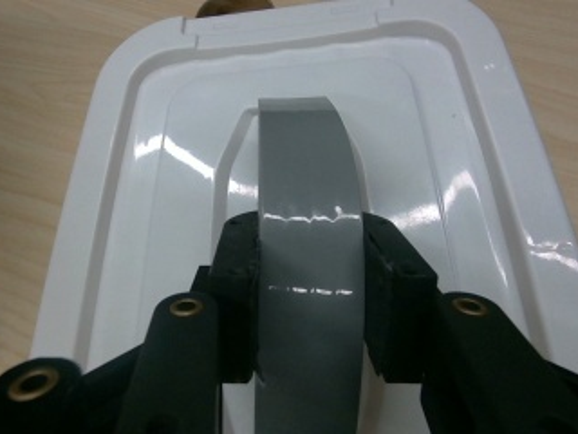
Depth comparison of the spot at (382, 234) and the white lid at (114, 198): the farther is the white lid at (114, 198).
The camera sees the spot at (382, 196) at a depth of 134mm.
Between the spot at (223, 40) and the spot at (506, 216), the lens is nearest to the spot at (506, 216).
